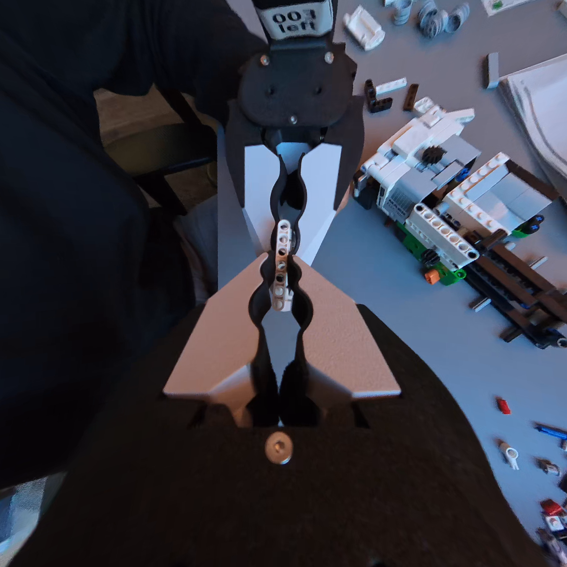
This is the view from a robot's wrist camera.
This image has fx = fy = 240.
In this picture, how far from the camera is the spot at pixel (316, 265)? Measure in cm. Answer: 25.4 cm
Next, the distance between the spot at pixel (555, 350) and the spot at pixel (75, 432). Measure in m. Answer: 0.471 m
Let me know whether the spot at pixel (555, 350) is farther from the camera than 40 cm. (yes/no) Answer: no
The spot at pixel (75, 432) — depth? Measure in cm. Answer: 26.5 cm
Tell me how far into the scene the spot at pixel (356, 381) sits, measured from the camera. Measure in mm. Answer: 67 mm
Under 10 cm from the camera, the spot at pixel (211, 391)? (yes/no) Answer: yes
